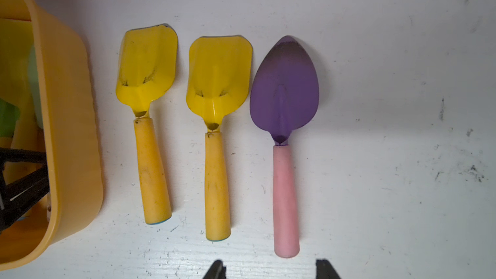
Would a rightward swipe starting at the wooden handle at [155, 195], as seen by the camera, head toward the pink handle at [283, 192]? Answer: yes
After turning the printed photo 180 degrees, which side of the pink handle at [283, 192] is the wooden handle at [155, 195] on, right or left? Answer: right
